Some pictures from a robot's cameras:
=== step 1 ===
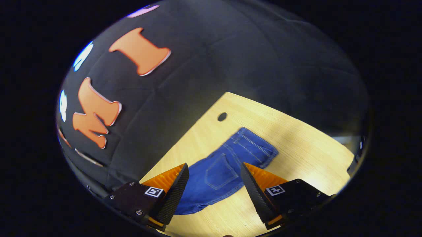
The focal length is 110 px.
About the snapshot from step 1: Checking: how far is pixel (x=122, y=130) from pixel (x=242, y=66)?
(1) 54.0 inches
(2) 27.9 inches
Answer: (2)
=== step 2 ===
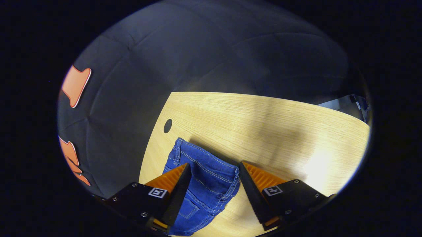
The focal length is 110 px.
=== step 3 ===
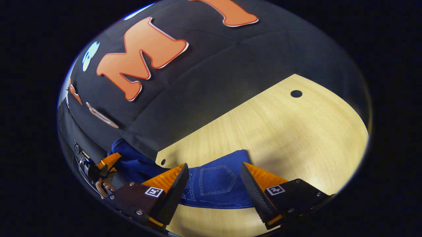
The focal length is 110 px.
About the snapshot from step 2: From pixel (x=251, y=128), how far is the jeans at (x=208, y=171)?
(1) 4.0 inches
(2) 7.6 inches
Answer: (1)
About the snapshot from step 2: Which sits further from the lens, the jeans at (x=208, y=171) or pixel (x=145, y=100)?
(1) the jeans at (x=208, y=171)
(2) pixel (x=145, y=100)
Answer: (2)
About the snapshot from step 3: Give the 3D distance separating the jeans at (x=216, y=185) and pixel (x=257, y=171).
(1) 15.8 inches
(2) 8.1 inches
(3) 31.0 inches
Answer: (2)
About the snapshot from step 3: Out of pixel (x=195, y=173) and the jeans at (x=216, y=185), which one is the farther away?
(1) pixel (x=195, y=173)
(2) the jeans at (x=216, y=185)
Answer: (1)
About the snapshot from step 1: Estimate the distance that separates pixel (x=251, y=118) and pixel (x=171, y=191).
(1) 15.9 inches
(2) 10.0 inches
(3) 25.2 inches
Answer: (1)
